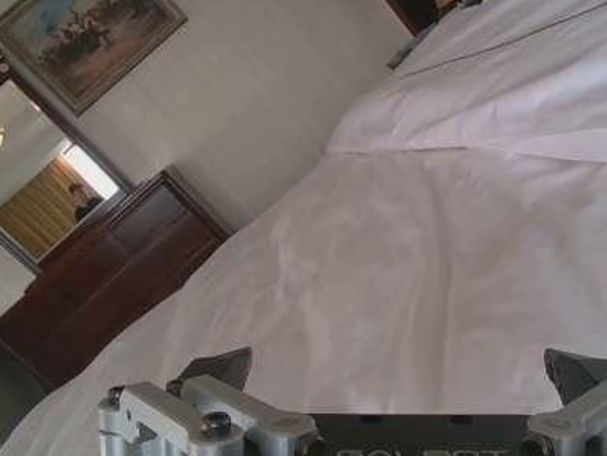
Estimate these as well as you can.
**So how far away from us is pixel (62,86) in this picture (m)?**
3.45 m.

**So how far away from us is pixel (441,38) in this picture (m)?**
1.25 m.

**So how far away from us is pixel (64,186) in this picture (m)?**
3.51 m.

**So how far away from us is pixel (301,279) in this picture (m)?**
0.89 m.

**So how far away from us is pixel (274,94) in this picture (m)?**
3.60 m.

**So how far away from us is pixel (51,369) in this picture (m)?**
3.23 m.

